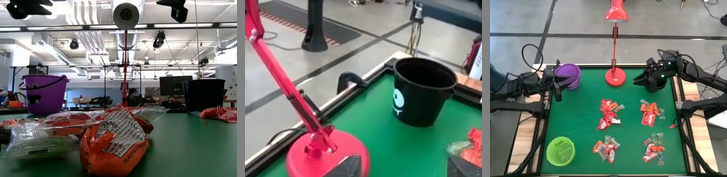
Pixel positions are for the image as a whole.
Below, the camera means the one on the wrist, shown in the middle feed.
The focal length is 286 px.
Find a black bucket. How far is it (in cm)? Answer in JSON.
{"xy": [421, 90], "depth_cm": 59.0}
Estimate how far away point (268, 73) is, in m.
2.334
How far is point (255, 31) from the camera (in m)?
0.433
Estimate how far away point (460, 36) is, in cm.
367.9
